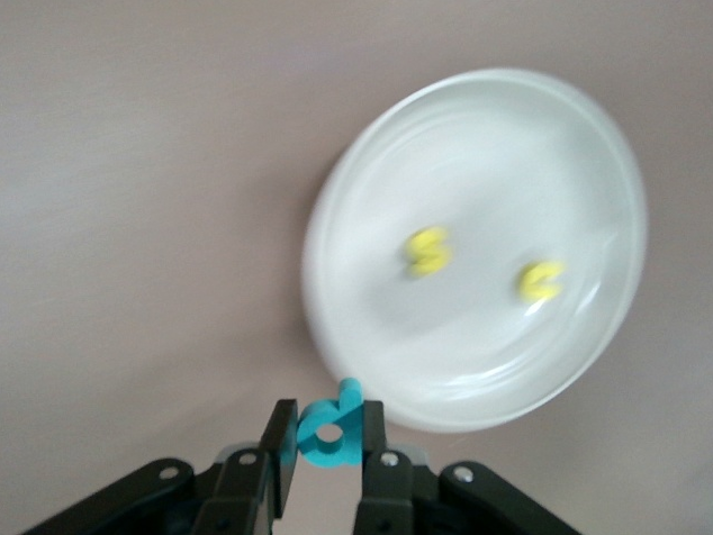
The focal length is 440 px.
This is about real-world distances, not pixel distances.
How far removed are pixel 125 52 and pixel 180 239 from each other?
0.090 meters

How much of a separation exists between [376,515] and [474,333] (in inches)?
7.44

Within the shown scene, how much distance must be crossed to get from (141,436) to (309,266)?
140mm

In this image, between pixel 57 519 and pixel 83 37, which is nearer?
pixel 57 519

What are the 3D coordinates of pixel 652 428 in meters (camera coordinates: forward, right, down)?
(0.323, 0.224, 0.122)

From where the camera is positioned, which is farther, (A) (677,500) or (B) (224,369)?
(A) (677,500)

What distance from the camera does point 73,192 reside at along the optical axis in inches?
8.22

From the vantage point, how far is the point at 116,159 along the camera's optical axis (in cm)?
20.9

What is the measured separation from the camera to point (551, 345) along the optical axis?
27.5 cm

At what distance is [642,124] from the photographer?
0.860ft

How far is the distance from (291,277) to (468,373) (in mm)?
125

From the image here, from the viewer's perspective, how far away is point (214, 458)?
10.06 inches

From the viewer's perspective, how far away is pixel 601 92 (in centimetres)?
25.2

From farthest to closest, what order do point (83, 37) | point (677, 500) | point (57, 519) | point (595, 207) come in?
point (677, 500) → point (595, 207) → point (83, 37) → point (57, 519)

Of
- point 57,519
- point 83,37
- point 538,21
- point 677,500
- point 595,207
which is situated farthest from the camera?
point 677,500

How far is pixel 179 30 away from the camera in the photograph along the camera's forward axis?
0.663ft

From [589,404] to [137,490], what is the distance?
0.986 feet

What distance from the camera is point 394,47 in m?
0.223

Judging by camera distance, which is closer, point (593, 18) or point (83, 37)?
point (83, 37)

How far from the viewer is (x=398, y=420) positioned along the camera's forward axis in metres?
0.256

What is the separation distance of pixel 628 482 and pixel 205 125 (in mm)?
388

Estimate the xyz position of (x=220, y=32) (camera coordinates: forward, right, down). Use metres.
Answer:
(0.206, -0.064, -0.112)

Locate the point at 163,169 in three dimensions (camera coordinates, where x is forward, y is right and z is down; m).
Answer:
(0.214, -0.095, -0.048)
